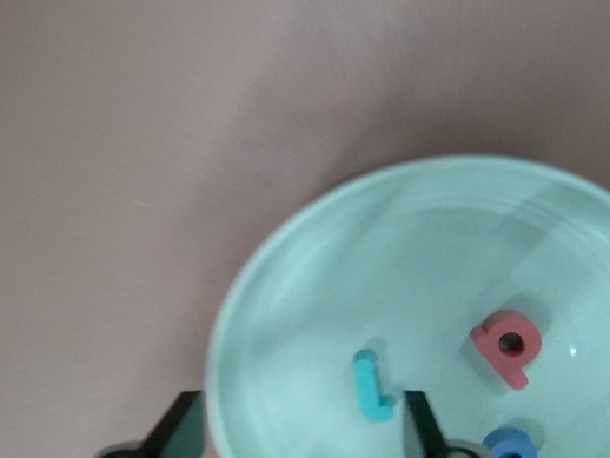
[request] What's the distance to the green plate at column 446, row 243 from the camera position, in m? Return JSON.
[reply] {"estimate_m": 0.18}
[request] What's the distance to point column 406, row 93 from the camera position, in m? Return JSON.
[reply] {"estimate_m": 0.17}
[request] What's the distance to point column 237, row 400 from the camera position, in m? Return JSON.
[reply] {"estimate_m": 0.19}
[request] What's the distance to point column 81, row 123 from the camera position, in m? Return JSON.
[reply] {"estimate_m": 0.19}
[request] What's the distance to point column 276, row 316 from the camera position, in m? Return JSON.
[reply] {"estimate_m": 0.19}
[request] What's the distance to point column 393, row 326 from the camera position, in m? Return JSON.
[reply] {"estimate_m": 0.19}
